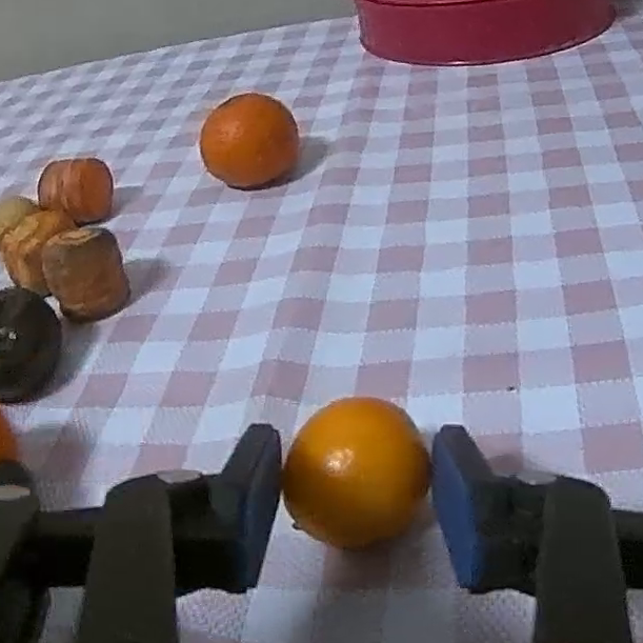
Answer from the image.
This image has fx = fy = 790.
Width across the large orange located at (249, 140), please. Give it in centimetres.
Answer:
approx. 4.1 centimetres
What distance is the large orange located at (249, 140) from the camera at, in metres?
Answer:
approx. 0.312 metres
